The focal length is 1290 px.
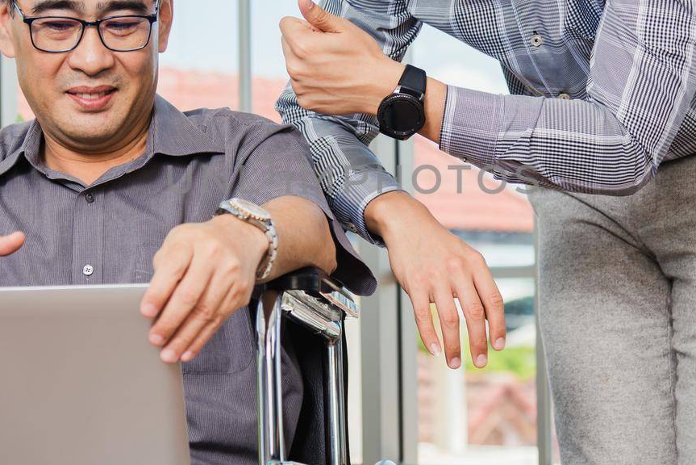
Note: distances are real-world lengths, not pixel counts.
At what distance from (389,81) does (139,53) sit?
44 centimetres

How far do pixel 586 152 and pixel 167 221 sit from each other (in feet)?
1.90

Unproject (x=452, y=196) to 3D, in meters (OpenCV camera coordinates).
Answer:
(0.26, -0.09, 3.20)

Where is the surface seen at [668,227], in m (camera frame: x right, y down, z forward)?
(0.42, -0.01, 1.68)

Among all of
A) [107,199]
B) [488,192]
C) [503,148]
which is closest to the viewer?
[503,148]

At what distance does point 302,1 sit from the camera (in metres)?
1.46

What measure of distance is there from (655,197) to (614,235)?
9cm

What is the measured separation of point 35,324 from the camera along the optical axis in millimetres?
1169

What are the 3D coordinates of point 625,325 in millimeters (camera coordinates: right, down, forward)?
(372, 125, 1734)

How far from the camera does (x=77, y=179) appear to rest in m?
1.75

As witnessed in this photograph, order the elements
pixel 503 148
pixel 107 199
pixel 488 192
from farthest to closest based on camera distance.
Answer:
1. pixel 488 192
2. pixel 107 199
3. pixel 503 148

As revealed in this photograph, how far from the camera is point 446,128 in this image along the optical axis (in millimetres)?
1475

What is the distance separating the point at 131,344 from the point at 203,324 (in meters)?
0.08

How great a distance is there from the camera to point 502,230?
3159mm

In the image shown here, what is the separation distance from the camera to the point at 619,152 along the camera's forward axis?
4.71 ft

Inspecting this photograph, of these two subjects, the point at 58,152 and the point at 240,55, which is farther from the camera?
the point at 240,55

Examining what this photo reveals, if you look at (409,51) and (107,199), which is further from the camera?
(409,51)

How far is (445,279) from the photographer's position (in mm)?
1529

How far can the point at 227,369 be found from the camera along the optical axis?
164cm

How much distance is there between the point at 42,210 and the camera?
1.74m

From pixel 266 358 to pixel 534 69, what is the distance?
2.10 feet

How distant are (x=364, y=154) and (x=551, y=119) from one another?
0.35 metres

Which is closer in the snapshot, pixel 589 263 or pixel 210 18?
pixel 589 263
